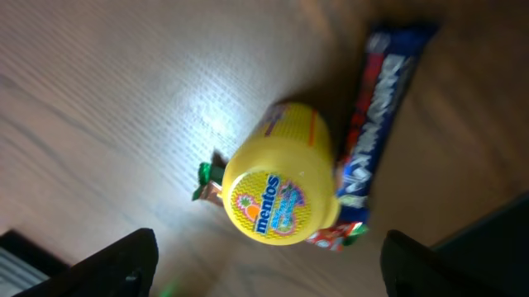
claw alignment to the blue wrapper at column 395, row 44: 7.5 cm right, then 5.9 cm up
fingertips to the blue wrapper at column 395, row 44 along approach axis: 9.4 cm
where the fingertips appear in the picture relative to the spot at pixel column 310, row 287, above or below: above
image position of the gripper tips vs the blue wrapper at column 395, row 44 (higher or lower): lower
